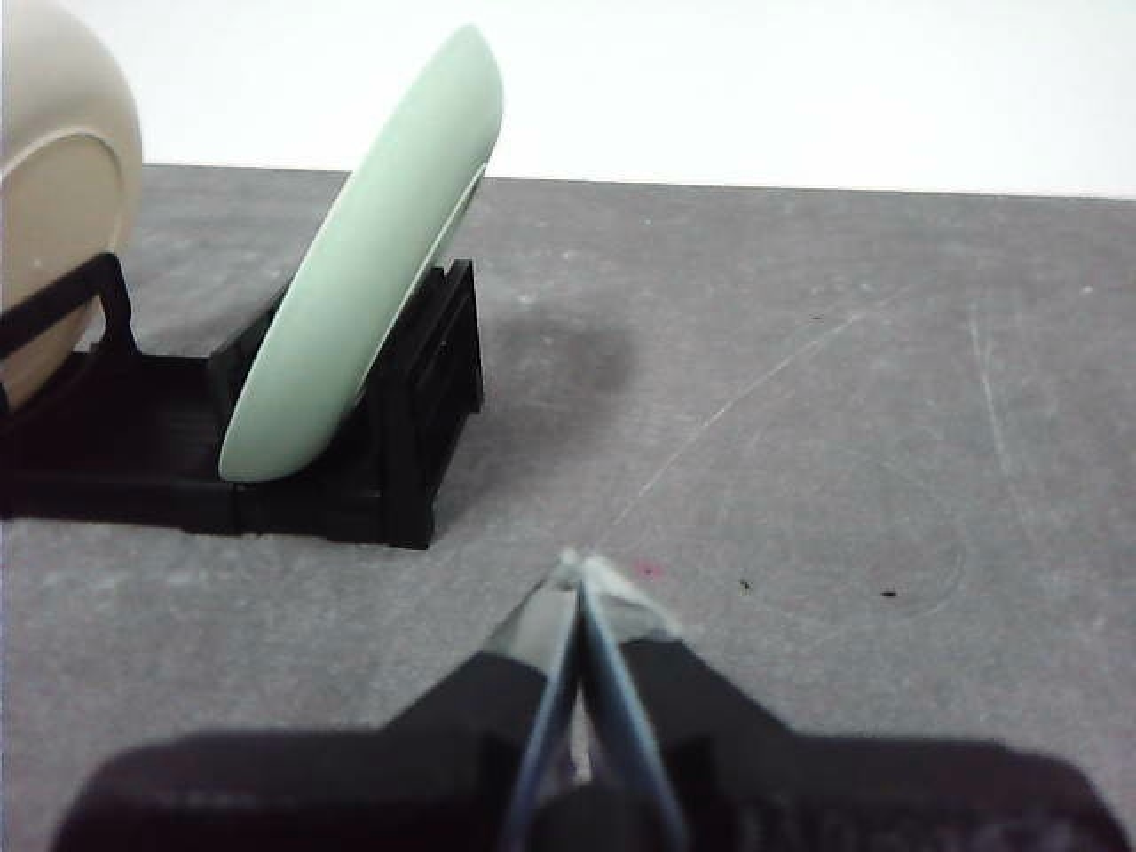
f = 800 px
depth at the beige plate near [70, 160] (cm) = 32.1
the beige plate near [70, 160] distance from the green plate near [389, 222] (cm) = 17.5
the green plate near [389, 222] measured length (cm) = 17.5
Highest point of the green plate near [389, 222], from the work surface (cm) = 17.3
